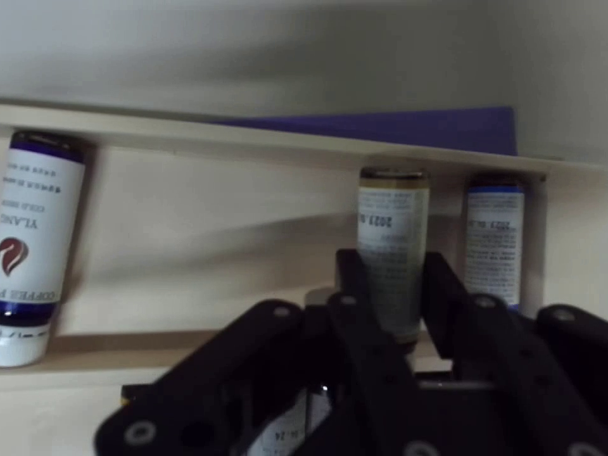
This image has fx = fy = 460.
The blue-banded bottle located at [493, 246] or the bottle marked YLANG located at [29, 222]: which one is farther away from the camera?
The blue-banded bottle, by depth.
Please tell me whether point [360, 421] or point [106, 65] is farther from the camera.
It would be point [106, 65].
distance the blue-banded bottle located at [493, 246] and point [156, 25]
roughly 16.6 centimetres
